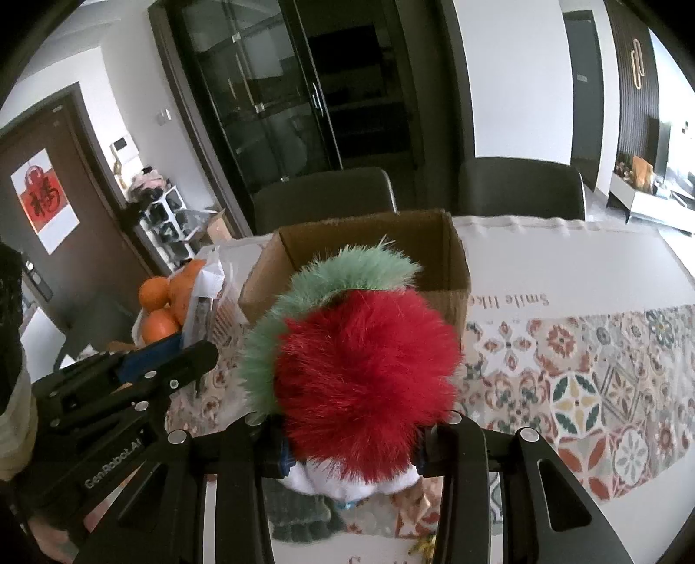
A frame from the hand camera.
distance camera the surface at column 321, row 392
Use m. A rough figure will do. 0.07
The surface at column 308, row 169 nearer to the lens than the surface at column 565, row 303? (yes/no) No.
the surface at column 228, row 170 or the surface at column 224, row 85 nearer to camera surface at column 224, row 85
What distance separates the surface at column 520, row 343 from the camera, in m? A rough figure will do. 0.32
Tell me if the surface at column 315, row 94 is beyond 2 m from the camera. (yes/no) No.
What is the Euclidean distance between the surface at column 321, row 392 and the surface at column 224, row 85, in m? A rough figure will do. 1.76
